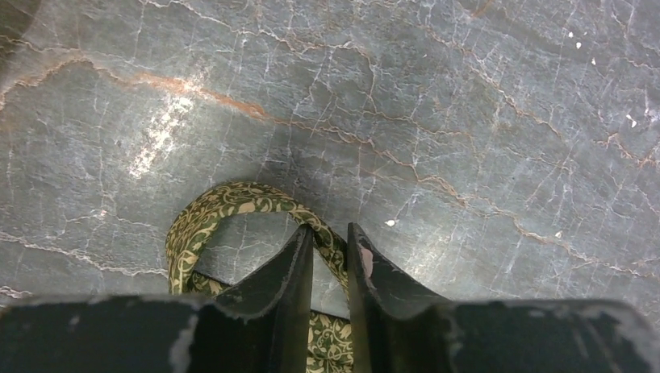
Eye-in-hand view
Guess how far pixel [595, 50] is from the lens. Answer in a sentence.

The depth is 179 mm.

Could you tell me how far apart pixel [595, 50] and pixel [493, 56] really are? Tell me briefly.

Roughly 60 mm in a straight line.

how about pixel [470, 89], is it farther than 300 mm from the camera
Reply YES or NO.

NO

